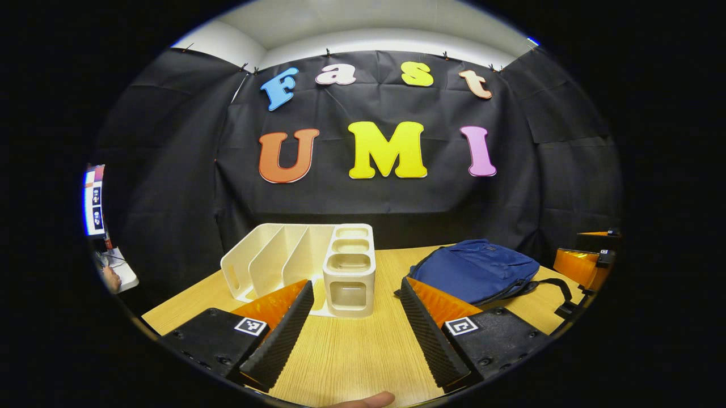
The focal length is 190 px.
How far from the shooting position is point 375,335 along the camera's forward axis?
0.26 m

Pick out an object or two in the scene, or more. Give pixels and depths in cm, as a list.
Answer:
- white bookshelf (300, 266): 41.2 cm

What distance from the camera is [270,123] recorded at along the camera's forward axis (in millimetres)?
748

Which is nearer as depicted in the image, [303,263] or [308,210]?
[303,263]

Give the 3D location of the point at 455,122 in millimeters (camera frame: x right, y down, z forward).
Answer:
(460, -468, 711)

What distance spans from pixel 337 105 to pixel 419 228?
763 millimetres

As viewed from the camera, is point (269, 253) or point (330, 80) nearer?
point (269, 253)

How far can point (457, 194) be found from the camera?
0.74m

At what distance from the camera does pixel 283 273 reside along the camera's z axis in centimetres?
31.8

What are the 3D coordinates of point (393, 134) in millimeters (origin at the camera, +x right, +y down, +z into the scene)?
(146, -371, 744)

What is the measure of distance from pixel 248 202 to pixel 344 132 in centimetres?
57.8

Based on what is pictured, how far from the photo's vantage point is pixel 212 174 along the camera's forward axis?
0.69 m

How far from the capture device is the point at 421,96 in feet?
2.41

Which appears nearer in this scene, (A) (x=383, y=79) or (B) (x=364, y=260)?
(B) (x=364, y=260)

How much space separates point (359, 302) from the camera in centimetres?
32.1

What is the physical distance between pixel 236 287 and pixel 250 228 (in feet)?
1.57

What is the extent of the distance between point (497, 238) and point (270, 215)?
3.548 ft

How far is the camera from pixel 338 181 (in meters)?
0.76
